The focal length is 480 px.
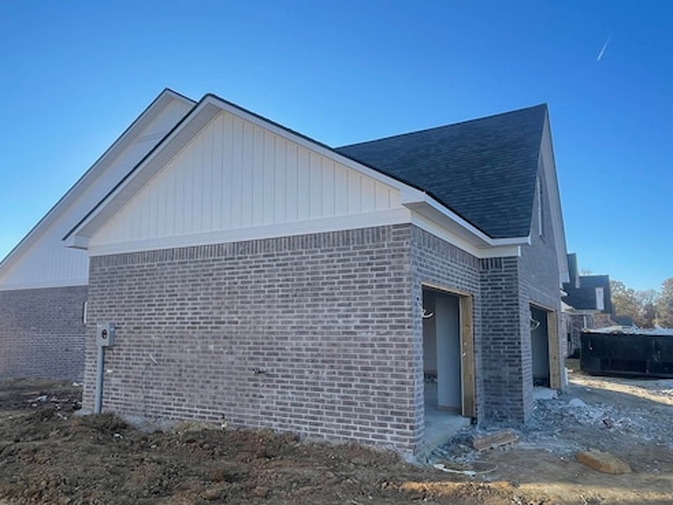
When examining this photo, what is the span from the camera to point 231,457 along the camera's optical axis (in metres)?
6.38

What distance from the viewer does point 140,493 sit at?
16.4 feet

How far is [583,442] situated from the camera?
794 centimetres

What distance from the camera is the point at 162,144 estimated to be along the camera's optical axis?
27.8ft

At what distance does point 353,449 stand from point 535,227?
768 cm

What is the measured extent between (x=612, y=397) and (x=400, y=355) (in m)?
9.80

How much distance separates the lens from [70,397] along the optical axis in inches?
486

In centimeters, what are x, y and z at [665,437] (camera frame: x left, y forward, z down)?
(-577, 855, 326)

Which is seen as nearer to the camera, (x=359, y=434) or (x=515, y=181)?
(x=359, y=434)

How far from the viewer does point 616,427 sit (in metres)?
9.15

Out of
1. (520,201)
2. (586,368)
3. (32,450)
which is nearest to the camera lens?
(32,450)

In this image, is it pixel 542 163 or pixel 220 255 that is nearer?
pixel 220 255

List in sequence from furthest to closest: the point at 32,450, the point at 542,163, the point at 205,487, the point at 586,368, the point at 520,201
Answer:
the point at 586,368
the point at 542,163
the point at 520,201
the point at 32,450
the point at 205,487

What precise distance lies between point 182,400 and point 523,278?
7.10m

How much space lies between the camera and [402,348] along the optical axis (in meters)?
6.46

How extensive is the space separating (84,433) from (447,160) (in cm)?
1025

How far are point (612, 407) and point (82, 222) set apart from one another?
12560mm

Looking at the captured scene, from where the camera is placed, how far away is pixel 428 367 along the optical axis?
14745 millimetres

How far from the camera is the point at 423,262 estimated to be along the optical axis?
7.11 meters

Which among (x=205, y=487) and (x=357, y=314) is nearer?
(x=205, y=487)

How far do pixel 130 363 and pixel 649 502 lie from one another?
8.12 m

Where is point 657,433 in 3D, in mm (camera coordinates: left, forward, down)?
(-5808, 8822, 3288)

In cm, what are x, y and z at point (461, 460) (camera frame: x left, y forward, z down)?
(-175, 668, 293)
